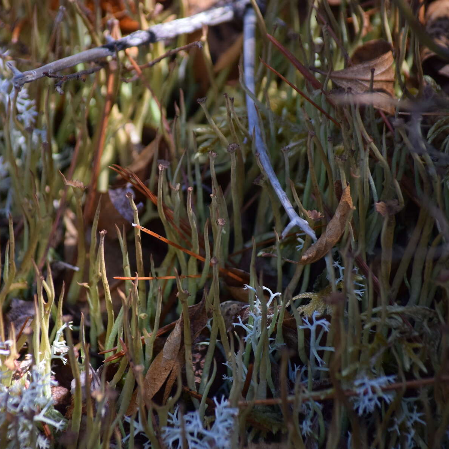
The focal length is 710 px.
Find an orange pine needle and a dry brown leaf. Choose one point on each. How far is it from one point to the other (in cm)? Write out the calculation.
Orange pine needle: pixel (154, 277), depth ≈ 19.4 cm
Dry brown leaf: pixel (170, 354), depth ≈ 18.3 cm
Offset in the image plane ≈ 2.0 cm
Depth offset = 19.4 - 18.3 = 1.1 cm
Total distance = √(offset in the image plane² + depth offset²) = √(2.0² + 1.1²) = 2.3 cm
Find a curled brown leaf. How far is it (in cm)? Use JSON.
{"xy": [331, 230], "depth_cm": 18.1}
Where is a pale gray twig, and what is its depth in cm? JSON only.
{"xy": [259, 136], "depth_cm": 20.5}
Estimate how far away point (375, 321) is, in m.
0.169
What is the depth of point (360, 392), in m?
0.163
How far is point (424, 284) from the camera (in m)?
0.176
